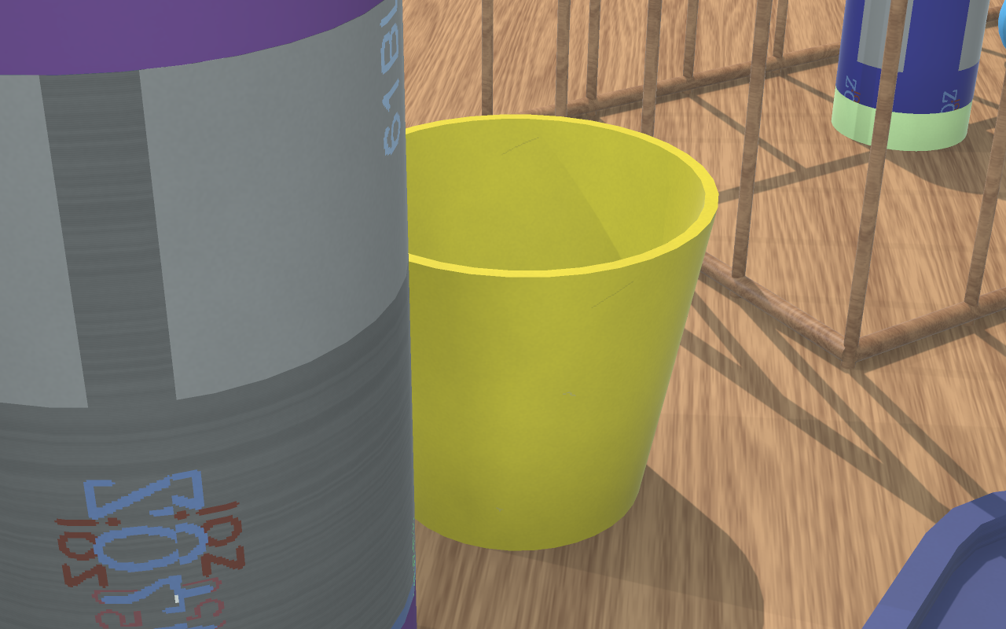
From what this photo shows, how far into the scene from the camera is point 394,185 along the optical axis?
23.0 centimetres

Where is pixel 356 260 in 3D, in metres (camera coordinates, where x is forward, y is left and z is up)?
(0.222, 0.022, 0.008)

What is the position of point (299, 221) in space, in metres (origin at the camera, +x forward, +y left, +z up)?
(0.209, 0.028, 0.013)

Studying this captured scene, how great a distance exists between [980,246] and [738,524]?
5.18 inches

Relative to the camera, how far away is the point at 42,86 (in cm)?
18.6

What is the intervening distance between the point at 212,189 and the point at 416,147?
17.5cm

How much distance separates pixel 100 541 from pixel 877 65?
1.348 ft

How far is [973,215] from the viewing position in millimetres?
518

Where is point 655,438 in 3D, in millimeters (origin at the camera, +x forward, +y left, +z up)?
(395, -40, -33)

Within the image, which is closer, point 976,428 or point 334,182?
point 334,182

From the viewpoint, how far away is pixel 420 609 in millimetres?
334

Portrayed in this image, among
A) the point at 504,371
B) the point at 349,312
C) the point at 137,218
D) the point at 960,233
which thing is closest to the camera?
the point at 137,218

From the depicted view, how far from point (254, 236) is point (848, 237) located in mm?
333

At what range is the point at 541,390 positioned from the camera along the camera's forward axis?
1.054 ft

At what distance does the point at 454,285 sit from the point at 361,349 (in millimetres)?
78

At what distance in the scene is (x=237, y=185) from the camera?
20.0 centimetres

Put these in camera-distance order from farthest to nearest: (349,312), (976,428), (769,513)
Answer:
(976,428) → (769,513) → (349,312)

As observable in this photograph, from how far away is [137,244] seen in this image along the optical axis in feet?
0.649

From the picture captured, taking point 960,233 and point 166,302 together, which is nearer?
point 166,302

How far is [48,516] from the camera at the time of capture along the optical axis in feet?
0.717

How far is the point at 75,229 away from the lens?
0.641ft

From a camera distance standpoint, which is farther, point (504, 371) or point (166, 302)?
point (504, 371)

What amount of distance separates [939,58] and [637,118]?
117 millimetres
